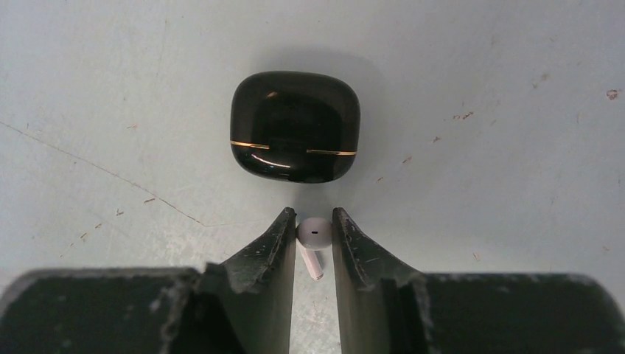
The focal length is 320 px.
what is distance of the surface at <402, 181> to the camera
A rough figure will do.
About 14 cm.

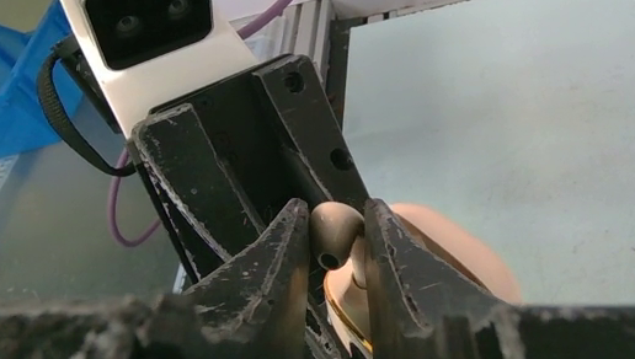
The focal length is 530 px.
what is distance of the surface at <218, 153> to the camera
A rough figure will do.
About 19 cm.

